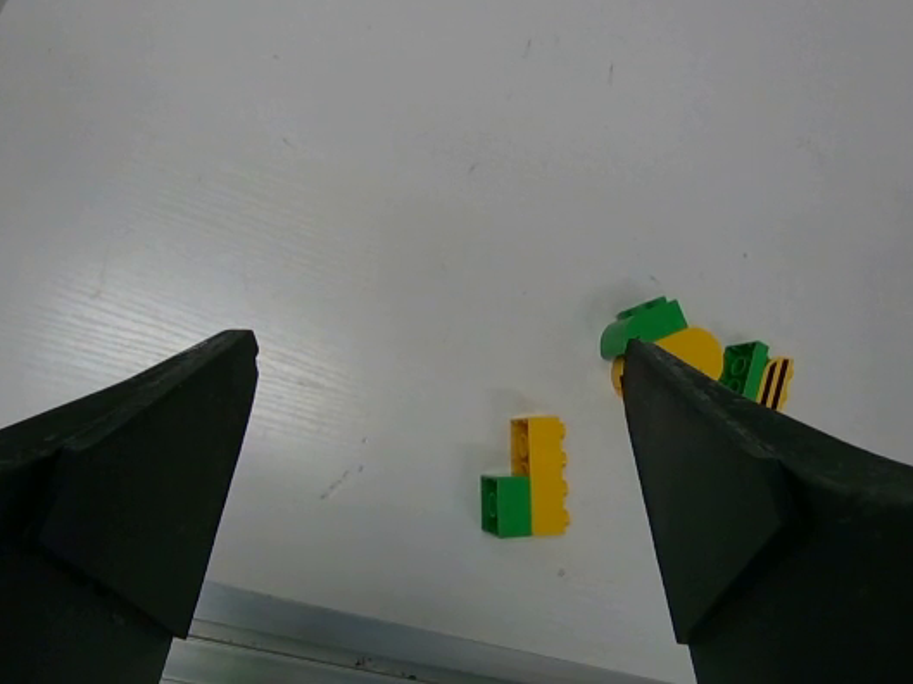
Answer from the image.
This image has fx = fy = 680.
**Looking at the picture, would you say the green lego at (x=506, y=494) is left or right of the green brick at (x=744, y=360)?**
Left

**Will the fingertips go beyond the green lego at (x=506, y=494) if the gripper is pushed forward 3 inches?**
Yes

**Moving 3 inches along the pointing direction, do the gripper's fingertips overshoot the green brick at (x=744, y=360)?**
No

